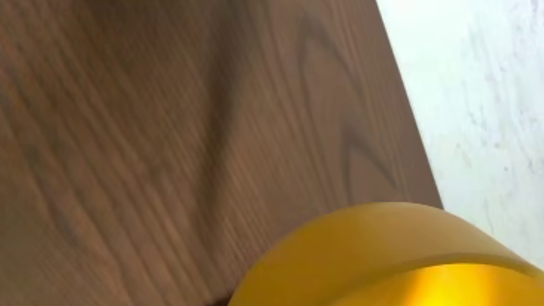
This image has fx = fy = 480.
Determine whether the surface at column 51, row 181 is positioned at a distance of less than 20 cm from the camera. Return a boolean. False
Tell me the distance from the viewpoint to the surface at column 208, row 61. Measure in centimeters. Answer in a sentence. The distance from the camera to the surface at column 208, row 61 is 34.3 cm.
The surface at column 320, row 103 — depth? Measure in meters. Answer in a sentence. The camera sees the surface at column 320, row 103 at a depth of 0.428 m.
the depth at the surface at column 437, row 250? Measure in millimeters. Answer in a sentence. The surface at column 437, row 250 is at a depth of 84 mm.
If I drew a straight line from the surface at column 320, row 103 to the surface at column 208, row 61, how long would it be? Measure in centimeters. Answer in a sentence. The Euclidean distance from the surface at column 320, row 103 to the surface at column 208, row 61 measures 12.3 cm.
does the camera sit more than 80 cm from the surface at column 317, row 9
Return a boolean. False
